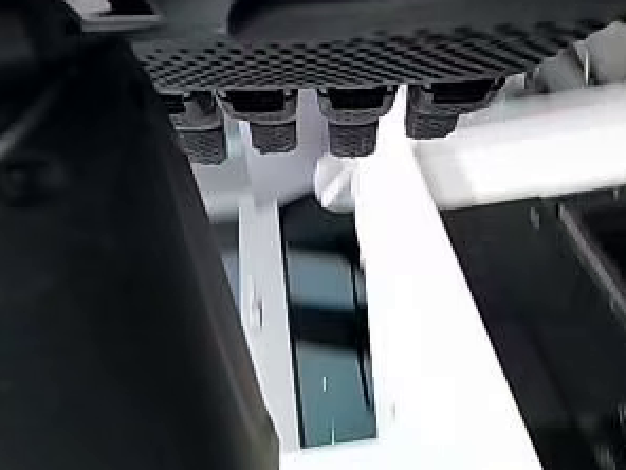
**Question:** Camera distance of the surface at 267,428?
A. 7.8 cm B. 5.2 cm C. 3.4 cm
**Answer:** A. 7.8 cm

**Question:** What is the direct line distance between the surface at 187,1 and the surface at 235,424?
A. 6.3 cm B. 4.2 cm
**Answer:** B. 4.2 cm

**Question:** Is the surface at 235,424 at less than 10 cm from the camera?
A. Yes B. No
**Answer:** A. Yes

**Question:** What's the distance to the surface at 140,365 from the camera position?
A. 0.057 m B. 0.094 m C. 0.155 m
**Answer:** A. 0.057 m

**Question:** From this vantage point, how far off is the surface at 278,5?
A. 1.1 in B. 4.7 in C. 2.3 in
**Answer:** C. 2.3 in

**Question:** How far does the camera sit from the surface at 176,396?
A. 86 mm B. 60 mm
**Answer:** B. 60 mm

